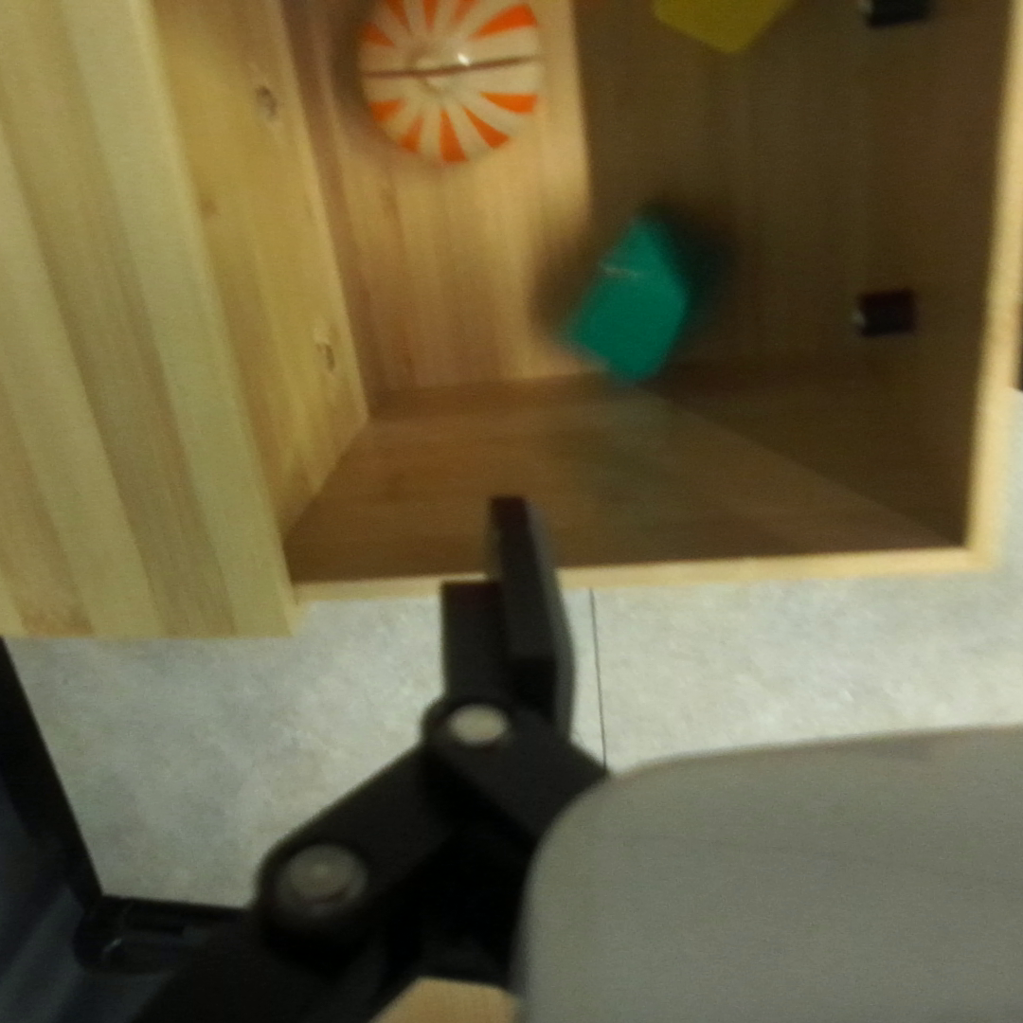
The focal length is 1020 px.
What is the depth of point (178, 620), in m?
0.269
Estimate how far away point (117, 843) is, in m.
0.575
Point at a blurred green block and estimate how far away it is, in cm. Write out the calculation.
Location: (636, 304)
Opposite edges: (602, 362), (681, 235)
Size in pixels = sqrt((681 - 602)^2 + (362 - 235)^2) = 150 px
True size: about 4.7 cm
Depth = focal length * true size / size in pixels = 1020 * 4.7 / 150 = 32.0 cm
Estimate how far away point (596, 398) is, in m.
0.342
